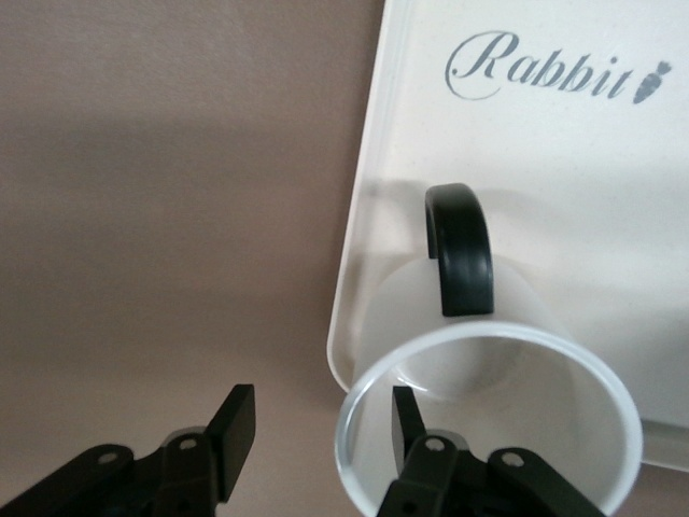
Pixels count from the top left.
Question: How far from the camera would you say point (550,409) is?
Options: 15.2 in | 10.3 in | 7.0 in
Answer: 7.0 in

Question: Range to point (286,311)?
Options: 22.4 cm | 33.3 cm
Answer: 22.4 cm

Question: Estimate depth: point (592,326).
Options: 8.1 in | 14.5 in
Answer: 8.1 in

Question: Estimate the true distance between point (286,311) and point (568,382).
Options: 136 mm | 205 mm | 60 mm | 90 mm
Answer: 136 mm

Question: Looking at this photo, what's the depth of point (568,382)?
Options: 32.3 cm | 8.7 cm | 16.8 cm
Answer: 16.8 cm

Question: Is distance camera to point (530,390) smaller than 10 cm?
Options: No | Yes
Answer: No

